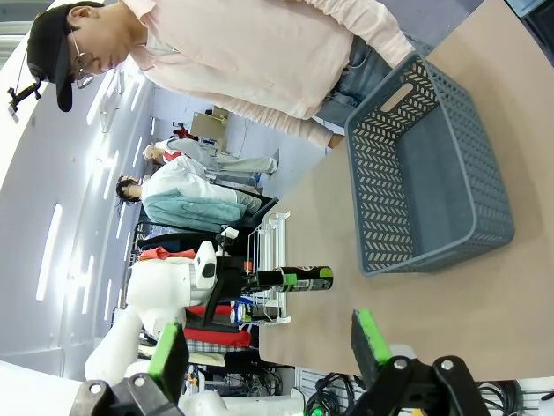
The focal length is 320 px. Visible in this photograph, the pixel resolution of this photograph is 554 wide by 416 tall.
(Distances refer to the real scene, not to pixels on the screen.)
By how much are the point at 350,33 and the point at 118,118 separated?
423.1 centimetres

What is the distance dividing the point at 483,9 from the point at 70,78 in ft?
2.740

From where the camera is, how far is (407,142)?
0.593 m

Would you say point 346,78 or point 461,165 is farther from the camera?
point 346,78

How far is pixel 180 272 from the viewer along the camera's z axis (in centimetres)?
55.8

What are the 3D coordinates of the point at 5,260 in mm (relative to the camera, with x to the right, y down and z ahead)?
(-2221, 415, 1903)

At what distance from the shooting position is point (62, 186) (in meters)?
2.806

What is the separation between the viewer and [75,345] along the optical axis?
10.141ft

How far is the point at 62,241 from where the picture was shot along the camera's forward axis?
9.487ft

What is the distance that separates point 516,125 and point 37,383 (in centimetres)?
214.7

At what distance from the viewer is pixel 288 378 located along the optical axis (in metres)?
2.253

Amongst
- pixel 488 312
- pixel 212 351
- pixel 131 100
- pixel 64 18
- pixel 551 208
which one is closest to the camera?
pixel 551 208

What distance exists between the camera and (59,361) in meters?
2.670

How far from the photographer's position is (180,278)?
1.809 ft

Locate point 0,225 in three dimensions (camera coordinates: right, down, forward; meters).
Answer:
(-2.172, 0.121, 1.822)

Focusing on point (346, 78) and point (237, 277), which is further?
point (346, 78)

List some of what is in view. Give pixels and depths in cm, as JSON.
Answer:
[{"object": "basket", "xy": [434, 218], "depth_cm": 50.3}]

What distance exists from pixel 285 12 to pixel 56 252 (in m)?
3.321
